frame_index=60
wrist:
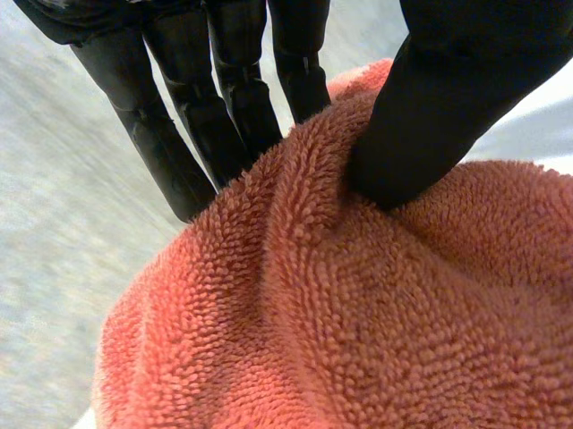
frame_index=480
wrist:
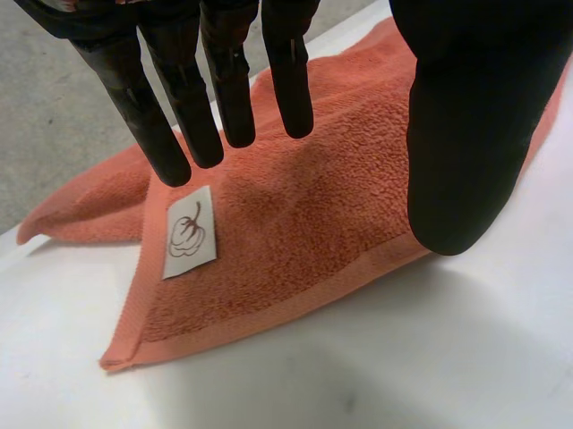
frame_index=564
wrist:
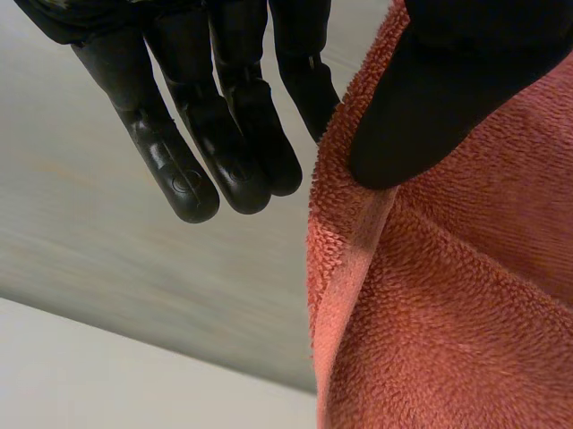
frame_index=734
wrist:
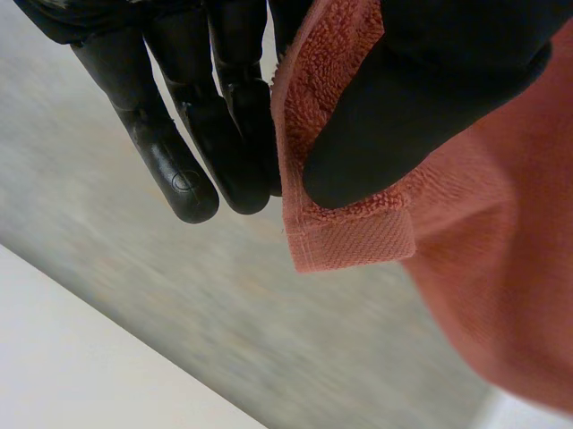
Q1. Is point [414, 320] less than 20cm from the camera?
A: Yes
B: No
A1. B: No

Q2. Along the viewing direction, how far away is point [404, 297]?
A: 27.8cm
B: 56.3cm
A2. B: 56.3cm

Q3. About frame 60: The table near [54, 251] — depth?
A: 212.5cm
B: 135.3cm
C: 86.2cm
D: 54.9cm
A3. D: 54.9cm

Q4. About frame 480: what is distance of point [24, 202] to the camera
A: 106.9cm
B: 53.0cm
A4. B: 53.0cm

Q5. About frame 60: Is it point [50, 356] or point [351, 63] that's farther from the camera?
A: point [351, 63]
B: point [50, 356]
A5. A: point [351, 63]

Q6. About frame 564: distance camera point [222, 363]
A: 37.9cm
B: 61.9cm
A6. B: 61.9cm

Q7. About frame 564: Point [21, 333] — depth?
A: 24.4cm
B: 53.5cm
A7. B: 53.5cm

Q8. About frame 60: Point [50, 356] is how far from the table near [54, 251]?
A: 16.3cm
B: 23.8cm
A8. A: 16.3cm

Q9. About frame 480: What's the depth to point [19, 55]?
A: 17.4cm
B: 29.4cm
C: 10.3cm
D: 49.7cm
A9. D: 49.7cm

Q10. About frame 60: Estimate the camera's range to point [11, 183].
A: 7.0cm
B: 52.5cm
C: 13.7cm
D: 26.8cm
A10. B: 52.5cm

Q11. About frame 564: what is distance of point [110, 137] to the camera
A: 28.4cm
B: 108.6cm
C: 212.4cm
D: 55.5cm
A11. D: 55.5cm

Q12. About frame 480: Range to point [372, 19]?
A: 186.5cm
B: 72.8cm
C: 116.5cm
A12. B: 72.8cm

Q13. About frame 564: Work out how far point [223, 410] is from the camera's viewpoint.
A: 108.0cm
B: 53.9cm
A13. B: 53.9cm

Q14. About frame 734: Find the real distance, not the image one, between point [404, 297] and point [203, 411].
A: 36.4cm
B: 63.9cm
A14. A: 36.4cm

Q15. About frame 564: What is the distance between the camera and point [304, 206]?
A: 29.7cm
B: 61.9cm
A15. B: 61.9cm

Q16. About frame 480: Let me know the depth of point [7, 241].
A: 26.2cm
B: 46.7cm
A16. B: 46.7cm

